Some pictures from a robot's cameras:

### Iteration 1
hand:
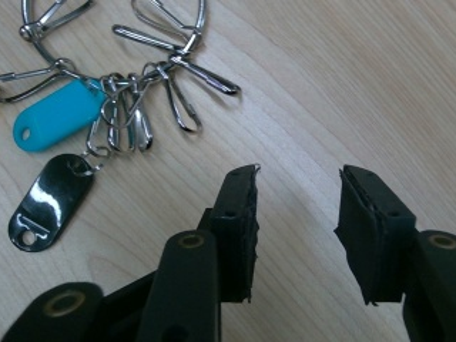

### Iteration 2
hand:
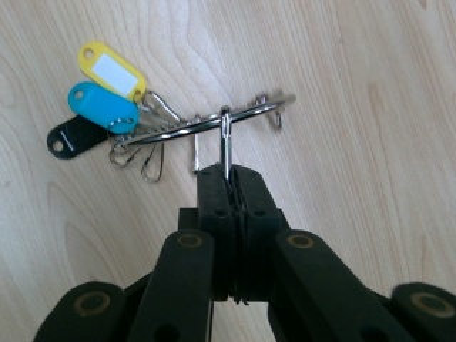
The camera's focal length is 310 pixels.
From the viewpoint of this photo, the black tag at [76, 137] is 191 mm away.
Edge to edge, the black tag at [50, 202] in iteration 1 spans 22 mm.
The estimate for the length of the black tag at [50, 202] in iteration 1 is 47 mm.
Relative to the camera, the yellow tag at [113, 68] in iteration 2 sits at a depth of 188 mm.
